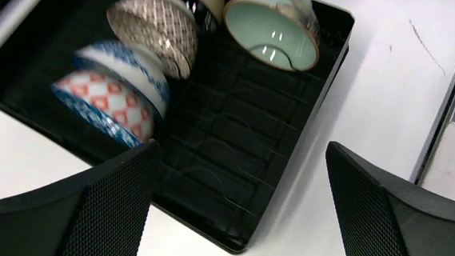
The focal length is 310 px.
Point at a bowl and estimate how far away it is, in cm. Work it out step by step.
Position in the image: (98, 98)
Edges: (65, 76), (152, 134)
Size in the image = sqrt((152 - 65)^2 + (134 - 76)^2) = 105 px
Actual size ≈ 10.4 cm
Distance from the camera = focal length * actual size / size in the image = 310 * 10.4 / 105 = 30.7 cm
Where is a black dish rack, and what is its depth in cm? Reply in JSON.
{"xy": [237, 118], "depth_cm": 40.7}
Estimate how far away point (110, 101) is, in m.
0.30
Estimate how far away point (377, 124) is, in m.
0.41
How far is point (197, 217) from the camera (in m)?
0.34
